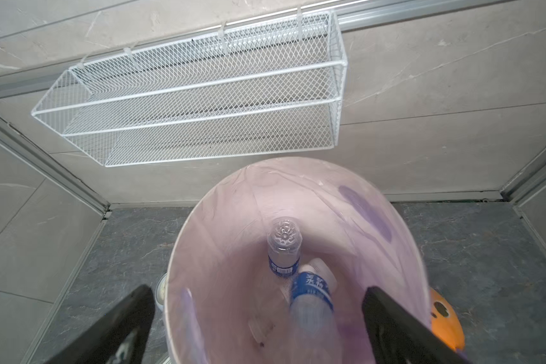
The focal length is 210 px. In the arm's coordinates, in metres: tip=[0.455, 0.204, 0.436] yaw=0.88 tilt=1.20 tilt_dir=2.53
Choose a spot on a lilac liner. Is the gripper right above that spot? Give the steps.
Lilac liner: pixel (231, 246)
Going straight down, the gripper lands at: (300, 355)
Offset right in the image: about -0.091 m
Offset up in the image: about 0.130 m
Image right, in the arm's axes = (cos(yaw), sin(yaw)) = (cos(0.88), sin(0.88)) = (0.637, 0.771)
Image up, in the arm's axes = (-sin(yaw), cos(yaw)) = (-0.771, 0.637)
Move = offset right * image right + offset up * image up = -0.091 * (0.637, 0.771) + 0.130 * (-0.771, 0.637) = (-0.158, 0.013) m
New position = tip + move = (0.455, 0.204) + (-0.158, 0.013) = (0.297, 0.217) m
Length of the move = sqrt((-0.158)^2 + 0.013^2) = 0.159 m
Lined up (within 0.02 m)? 0.159 >= 0.02, so no
